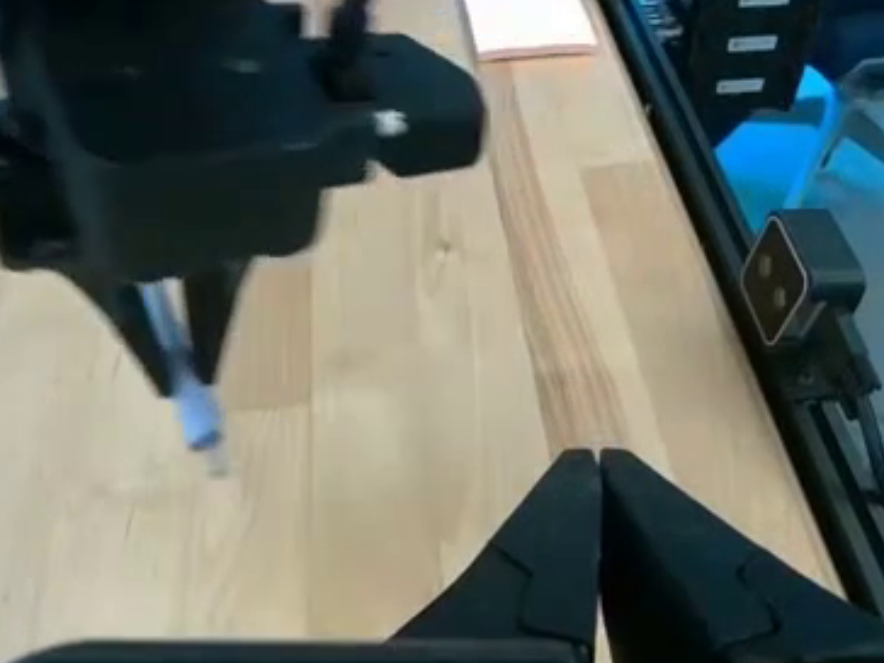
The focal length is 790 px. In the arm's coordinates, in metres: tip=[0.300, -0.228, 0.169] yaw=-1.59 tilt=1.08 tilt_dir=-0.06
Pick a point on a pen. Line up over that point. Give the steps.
Pen: at (190, 380)
Going straight down, the gripper lands: below the image
Offset right in the image ≈ -0.106 m
Offset up in the image ≈ 0.100 m
Image right, in the arm's axes = (cos(yaw), sin(yaw)) = (cos(-1.59), sin(-1.59)) = (-0.019, -1.000)
Image up, in the arm's axes = (-sin(yaw), cos(yaw)) = (1.000, -0.019)
Move = offset right × image right + offset up × image up = -0.106 × (-0.019, -1.000) + 0.100 × (1.000, -0.019) = (0.102, 0.104) m
New position = tip + move = (0.300, -0.228) + (0.102, 0.104) = (0.402, -0.124) m
Distance to move = √(0.102² + 0.104²) = 0.146 m
Already lined up (within 0.02 m)? 0.146 ≥ 0.02, so no
